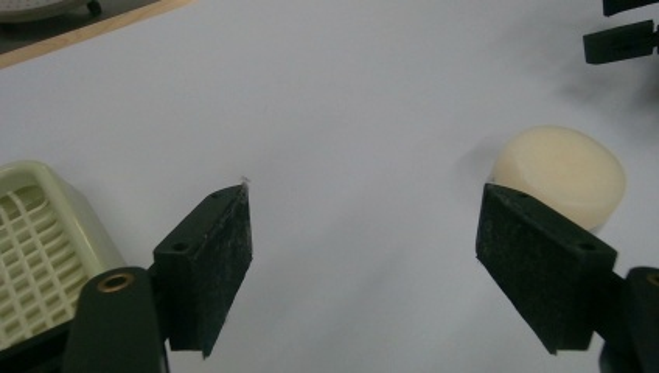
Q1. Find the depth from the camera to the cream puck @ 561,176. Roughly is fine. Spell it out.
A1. One hundred eighty-one millimetres.

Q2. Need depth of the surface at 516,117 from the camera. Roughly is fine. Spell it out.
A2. Two hundred fifty-nine millimetres.

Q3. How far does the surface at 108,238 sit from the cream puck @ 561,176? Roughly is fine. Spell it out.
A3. Two hundred fifty-eight millimetres.

